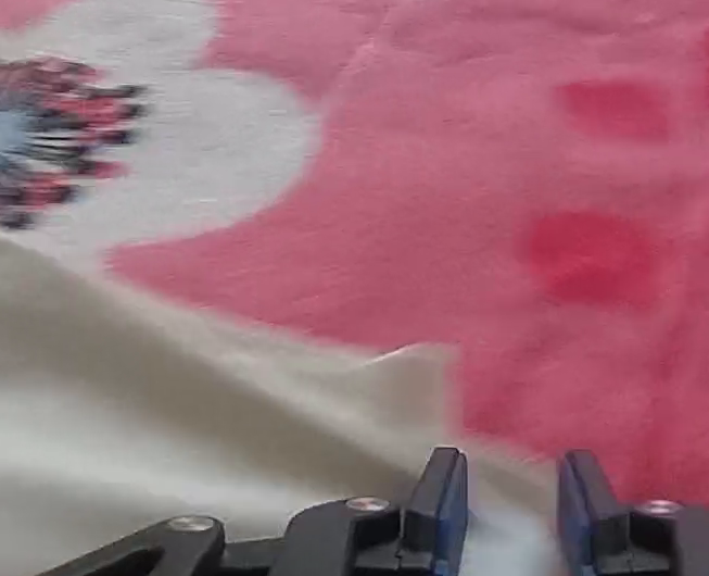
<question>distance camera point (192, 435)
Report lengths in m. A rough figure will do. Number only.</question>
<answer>0.15</answer>
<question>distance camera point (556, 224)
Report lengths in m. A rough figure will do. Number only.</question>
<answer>0.25</answer>
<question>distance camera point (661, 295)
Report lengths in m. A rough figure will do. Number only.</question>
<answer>0.22</answer>
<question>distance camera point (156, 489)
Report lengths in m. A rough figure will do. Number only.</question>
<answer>0.14</answer>
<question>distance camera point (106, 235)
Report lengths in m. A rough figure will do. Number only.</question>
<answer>0.25</answer>
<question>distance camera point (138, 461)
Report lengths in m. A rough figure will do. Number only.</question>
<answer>0.15</answer>
